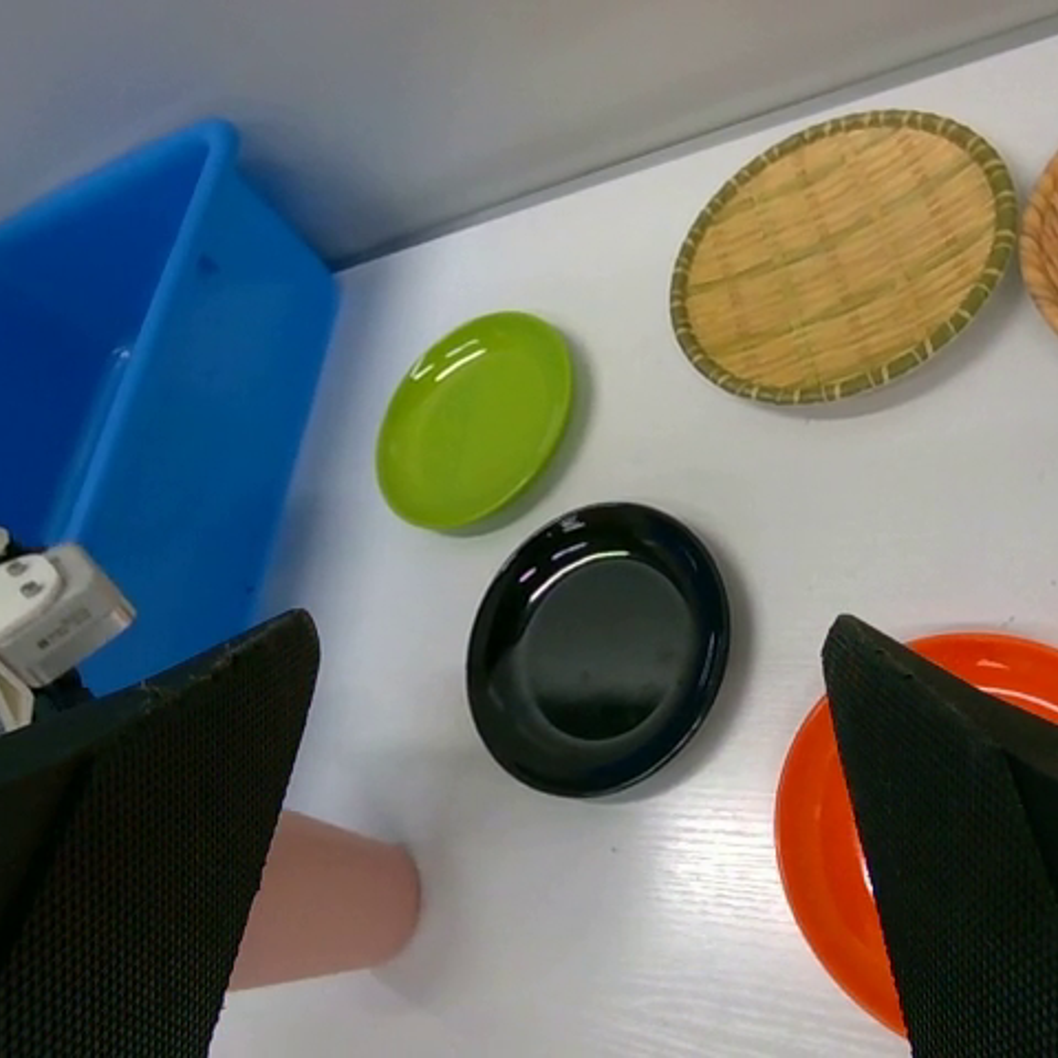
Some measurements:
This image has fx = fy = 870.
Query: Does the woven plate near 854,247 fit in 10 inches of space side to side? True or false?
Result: true
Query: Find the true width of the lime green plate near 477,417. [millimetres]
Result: Maybe 151 millimetres.
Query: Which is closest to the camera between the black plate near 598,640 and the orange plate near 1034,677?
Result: Should be the orange plate.
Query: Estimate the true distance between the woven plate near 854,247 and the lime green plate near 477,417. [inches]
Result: Around 9.7 inches.
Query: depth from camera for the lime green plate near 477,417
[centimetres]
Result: Around 55.1 centimetres.
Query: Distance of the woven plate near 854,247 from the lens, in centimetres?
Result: 45.3 centimetres from the camera.
